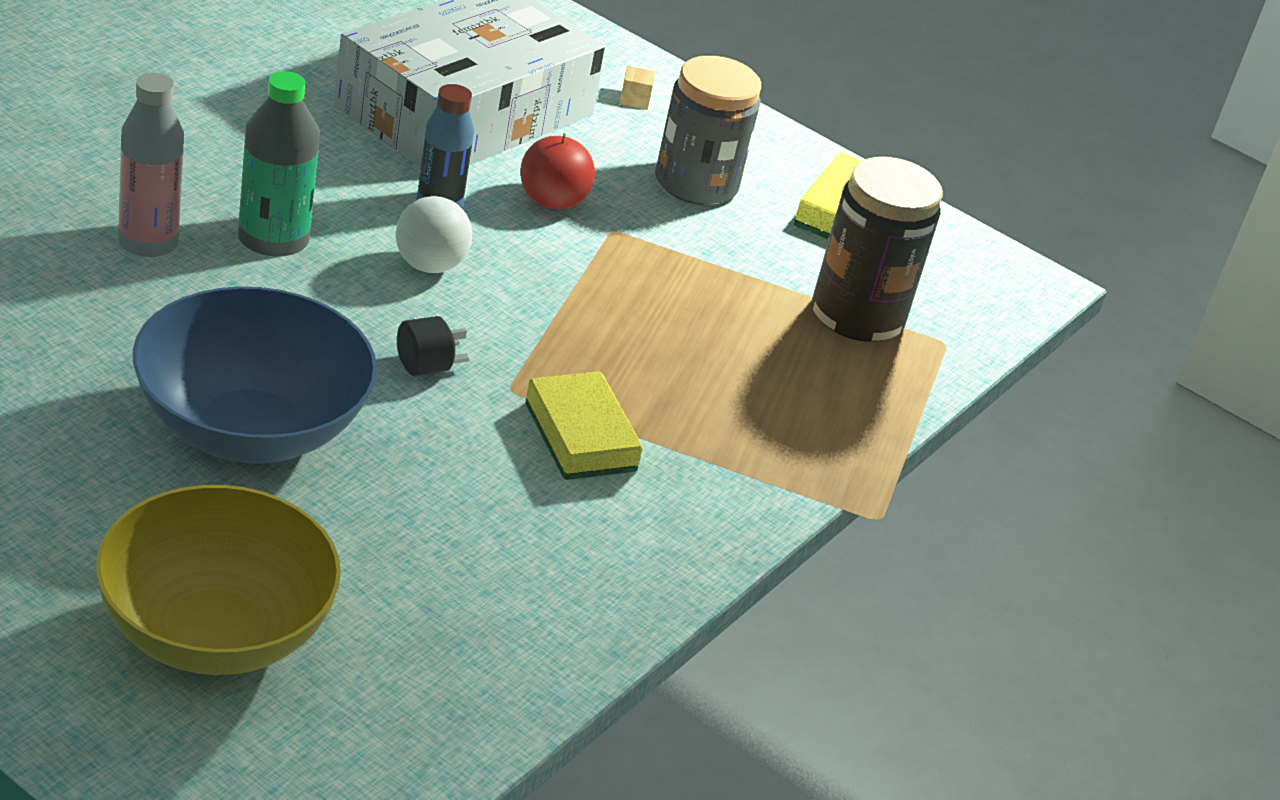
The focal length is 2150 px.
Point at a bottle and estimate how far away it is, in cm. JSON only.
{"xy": [279, 170], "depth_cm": 181.7}
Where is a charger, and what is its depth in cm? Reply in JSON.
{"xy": [429, 345], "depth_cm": 175.7}
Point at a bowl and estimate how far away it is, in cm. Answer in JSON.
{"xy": [253, 372], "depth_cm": 173.1}
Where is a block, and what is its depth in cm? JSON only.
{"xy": [637, 87], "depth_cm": 216.0}
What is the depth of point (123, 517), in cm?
150.4
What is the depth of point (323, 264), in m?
1.876
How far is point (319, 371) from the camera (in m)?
1.726
